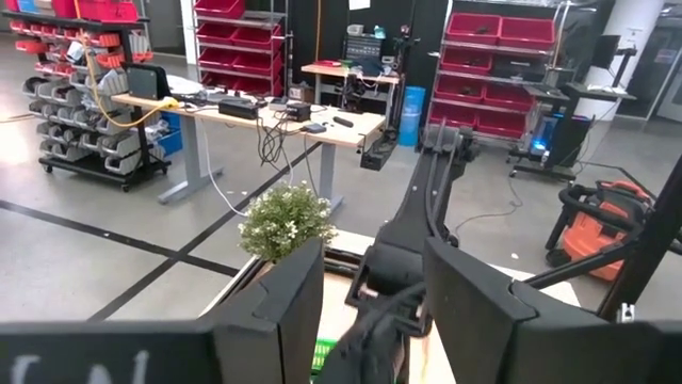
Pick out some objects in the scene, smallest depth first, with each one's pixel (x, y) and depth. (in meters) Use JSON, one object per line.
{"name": "green potted plant", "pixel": [282, 219], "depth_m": 0.674}
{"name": "orange vacuum cleaner", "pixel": [591, 220], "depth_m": 2.243}
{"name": "wooden table", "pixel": [366, 124], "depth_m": 2.339}
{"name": "black monitor", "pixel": [606, 46], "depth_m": 3.514}
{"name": "red plastic bin", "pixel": [529, 33], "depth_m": 4.268}
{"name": "red plastic bin", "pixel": [484, 29], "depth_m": 4.401}
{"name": "red plastic bin", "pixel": [494, 95], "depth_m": 4.504}
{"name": "red plastic bin", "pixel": [453, 60], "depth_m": 4.512}
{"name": "red plastic bin", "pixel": [466, 90], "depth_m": 4.574}
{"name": "red plastic bin", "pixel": [510, 125], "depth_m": 4.577}
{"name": "red plastic bin", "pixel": [454, 115], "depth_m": 4.702}
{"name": "red plastic bin", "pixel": [244, 36], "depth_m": 4.971}
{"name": "red plastic bin", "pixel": [208, 32], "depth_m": 5.089}
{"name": "red plastic bin", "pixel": [245, 62], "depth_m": 5.115}
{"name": "red plastic bin", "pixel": [211, 58], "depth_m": 5.204}

